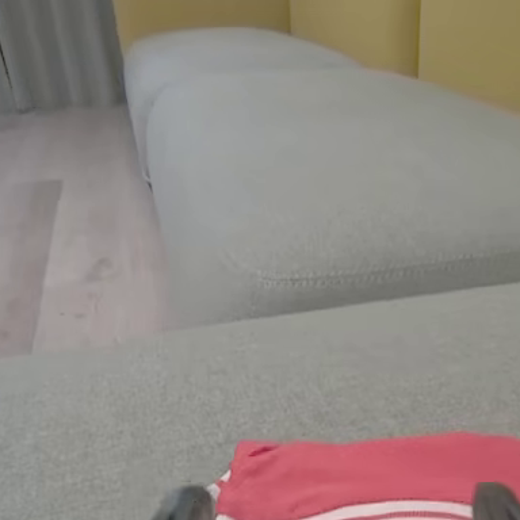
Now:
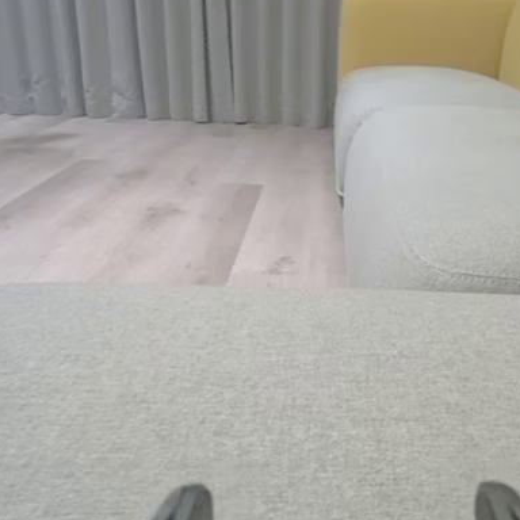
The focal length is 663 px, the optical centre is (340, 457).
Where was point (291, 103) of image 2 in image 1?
[77, 80]
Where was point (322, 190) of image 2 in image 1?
[129, 176]
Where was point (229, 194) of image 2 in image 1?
[25, 196]
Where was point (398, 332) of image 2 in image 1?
[224, 401]
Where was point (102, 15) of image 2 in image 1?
out of view
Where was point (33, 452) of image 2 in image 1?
out of view
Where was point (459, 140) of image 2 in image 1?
[260, 114]
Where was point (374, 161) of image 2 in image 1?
[173, 149]
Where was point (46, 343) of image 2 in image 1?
out of view
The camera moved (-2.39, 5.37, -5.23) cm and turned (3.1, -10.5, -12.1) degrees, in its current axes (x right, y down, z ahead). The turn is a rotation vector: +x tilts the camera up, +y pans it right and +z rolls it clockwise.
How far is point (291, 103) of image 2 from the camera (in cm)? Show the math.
Match in image 1: (77, 80)
Lens distortion: too large to triangulate
Estimated depth ≈ 333.4 cm
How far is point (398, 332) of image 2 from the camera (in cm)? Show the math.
Match in image 1: (224, 401)
Lens distortion: small
Without the rotation = (224, 401) rotated by (-3.1, 10.5, 12.1) degrees = (356, 427)
Parallax in y = 427 - 332 = 95 px
Pixels from centre = 427 - 457 = -30 px
Depth = (focal length × move down - pixels from centre × move ahead) / parallax = (663 × 5.37 - (-30) × (-5.23)) / 95 = (3560.31 - 156.9) / 95 = 3403.41 / 95 = 35.8 cm
